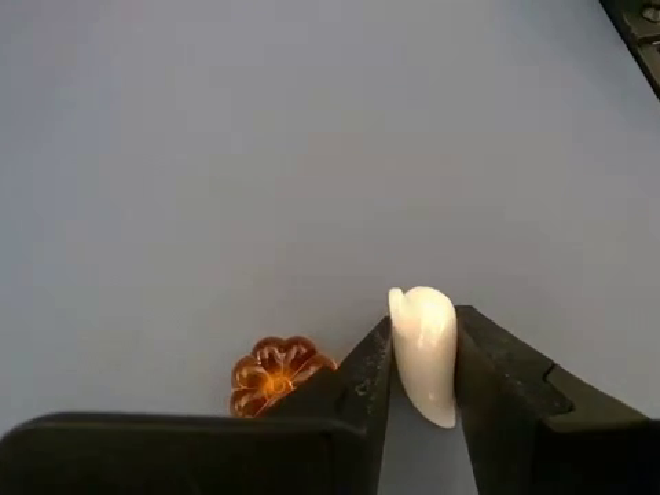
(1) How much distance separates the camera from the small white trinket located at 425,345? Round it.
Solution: I'd estimate 10 centimetres.
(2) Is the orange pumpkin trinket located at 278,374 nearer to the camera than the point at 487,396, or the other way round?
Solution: It looks like the point at 487,396 is nearer.
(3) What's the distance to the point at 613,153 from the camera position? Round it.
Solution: About 13 centimetres.
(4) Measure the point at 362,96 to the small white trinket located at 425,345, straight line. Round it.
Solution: Looks like 8 centimetres.
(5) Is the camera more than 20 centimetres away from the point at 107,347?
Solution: no
